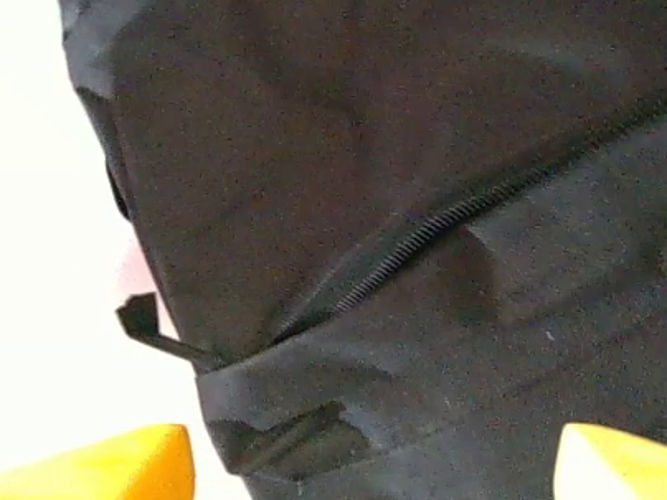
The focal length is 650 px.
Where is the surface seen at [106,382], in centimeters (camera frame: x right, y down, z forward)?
(-12.1, 7.1, 35.6)

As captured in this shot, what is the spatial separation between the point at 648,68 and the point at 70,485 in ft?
0.49

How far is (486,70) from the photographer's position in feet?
0.59

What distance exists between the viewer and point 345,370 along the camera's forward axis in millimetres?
212

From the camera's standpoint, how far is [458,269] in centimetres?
18.5

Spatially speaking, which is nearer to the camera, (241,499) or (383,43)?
(383,43)

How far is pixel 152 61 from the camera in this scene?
23.7 centimetres

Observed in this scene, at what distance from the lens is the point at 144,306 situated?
0.701 ft

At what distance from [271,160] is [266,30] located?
4.5 cm

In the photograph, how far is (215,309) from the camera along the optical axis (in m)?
0.22

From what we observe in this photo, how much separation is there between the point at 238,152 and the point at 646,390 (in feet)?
0.48

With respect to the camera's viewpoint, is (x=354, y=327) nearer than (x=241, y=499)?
Yes

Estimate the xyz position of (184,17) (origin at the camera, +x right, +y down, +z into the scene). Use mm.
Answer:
(-55, -85, 237)

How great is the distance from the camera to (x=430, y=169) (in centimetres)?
18.5

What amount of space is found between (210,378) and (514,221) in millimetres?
111

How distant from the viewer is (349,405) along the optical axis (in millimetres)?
225

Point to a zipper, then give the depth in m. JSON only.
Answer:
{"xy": [499, 193], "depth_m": 0.173}

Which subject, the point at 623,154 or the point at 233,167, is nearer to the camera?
the point at 623,154
